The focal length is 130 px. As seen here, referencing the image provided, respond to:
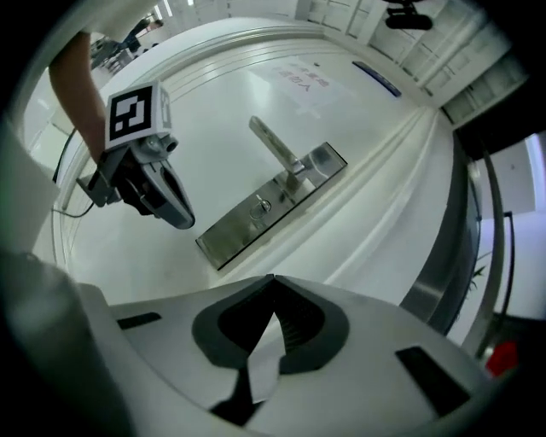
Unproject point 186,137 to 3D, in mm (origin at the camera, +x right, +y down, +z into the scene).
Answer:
(-215, -183, 249)

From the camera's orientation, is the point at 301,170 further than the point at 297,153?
No

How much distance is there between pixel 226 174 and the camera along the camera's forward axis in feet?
0.776

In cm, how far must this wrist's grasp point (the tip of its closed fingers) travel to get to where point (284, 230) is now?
10.4

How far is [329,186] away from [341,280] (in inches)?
6.39

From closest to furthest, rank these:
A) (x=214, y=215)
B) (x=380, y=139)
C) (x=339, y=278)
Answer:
(x=339, y=278), (x=214, y=215), (x=380, y=139)

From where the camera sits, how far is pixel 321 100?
0.277 metres

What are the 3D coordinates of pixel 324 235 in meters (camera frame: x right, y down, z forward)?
(0.074, 0.032, 0.184)

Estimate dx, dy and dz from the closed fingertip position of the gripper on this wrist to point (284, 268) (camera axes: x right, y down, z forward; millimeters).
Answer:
(20, 25, 69)

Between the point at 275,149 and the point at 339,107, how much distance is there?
0.286 meters

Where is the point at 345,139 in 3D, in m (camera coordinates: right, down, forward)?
(0.167, -0.175, 0.257)

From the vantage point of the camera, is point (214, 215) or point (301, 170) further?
point (214, 215)

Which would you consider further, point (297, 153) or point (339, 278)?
point (297, 153)

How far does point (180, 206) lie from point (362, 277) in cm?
29.1

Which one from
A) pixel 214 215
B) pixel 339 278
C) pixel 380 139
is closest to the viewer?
pixel 339 278

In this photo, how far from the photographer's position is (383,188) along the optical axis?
7.57 inches

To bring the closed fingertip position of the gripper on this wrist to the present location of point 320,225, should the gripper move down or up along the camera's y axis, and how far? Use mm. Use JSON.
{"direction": "up", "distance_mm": 34}

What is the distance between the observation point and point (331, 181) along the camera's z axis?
23.2 cm

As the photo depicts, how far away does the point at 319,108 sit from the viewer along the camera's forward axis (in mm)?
271

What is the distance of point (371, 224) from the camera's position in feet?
0.580

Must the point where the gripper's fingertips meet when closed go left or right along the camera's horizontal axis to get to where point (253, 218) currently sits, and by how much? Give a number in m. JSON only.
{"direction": "left", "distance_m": 0.029}

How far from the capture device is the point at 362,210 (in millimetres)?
187

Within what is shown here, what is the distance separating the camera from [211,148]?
24.5 centimetres

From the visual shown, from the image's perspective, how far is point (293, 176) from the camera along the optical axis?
0.181 metres

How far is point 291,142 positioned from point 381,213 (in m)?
0.221

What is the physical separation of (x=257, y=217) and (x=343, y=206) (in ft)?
0.469

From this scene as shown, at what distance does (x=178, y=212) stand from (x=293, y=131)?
27.1cm
